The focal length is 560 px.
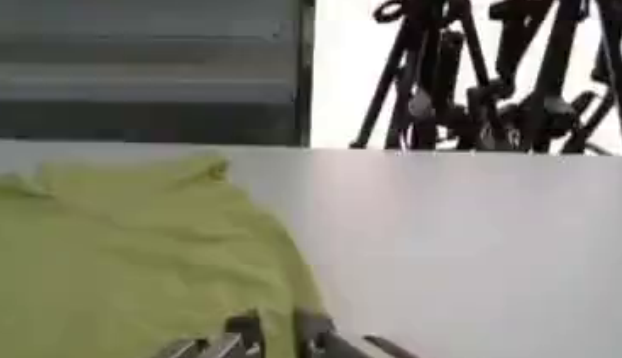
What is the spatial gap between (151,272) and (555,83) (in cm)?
100.8

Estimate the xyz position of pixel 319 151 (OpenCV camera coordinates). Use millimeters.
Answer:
(6, -24, 509)

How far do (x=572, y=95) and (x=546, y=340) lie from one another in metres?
1.180

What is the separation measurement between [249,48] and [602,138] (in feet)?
2.750

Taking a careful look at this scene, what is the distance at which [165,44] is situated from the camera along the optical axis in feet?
4.026

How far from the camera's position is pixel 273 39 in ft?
4.220

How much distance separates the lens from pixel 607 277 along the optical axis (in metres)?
0.335

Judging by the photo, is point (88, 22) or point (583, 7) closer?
point (583, 7)

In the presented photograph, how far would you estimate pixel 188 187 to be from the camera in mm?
427

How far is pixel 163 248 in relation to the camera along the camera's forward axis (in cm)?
34.2

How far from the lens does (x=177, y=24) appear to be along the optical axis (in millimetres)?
1276

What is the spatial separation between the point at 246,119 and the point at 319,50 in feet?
0.759

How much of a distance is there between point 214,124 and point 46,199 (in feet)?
3.080

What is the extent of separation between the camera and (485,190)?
441 mm

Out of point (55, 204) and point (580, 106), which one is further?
point (580, 106)

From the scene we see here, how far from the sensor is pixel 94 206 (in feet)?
1.278

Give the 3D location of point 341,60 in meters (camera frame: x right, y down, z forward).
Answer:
(0.067, -0.275, 1.338)

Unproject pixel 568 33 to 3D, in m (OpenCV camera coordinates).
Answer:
(0.480, -0.272, 1.105)

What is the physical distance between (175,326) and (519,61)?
99.4 cm

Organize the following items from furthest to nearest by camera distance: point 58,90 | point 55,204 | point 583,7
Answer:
point 583,7 → point 58,90 → point 55,204

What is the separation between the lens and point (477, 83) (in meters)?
1.173

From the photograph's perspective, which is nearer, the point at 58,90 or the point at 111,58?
the point at 58,90

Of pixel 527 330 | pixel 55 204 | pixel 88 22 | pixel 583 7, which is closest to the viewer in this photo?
pixel 527 330
